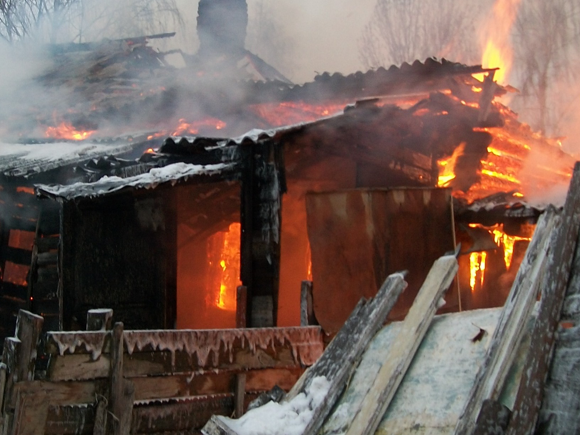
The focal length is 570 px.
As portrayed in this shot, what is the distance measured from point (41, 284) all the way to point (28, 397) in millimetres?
7300

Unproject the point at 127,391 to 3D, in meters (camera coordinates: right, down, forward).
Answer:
(-1.26, 1.34, 4.37)

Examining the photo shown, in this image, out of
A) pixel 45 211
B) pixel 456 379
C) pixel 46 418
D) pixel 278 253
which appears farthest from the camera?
pixel 45 211

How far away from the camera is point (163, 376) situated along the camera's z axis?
464 centimetres

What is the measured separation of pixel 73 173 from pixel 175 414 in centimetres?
706

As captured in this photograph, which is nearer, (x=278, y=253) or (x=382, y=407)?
(x=382, y=407)

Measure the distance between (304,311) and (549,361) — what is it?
5201mm

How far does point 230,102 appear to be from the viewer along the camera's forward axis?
609 inches

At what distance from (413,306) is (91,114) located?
1428cm

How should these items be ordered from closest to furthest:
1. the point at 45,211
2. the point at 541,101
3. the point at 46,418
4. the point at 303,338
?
the point at 46,418, the point at 303,338, the point at 45,211, the point at 541,101

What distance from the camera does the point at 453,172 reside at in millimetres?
11968

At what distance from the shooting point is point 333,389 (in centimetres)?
298

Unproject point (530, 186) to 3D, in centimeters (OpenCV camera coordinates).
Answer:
(591, -81, 1476)

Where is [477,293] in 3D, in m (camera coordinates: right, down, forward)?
(3.29, 1.32, 10.57)

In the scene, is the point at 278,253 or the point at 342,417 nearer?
the point at 342,417

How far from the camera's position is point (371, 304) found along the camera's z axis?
11.6 ft

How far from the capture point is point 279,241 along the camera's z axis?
8.40 m

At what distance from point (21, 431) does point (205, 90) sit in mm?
13119

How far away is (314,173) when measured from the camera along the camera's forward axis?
10.3 metres

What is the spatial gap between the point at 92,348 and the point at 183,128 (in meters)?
10.4

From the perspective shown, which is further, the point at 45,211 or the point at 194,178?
the point at 45,211

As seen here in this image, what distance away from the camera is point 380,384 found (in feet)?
9.18

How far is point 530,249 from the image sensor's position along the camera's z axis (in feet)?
10.0
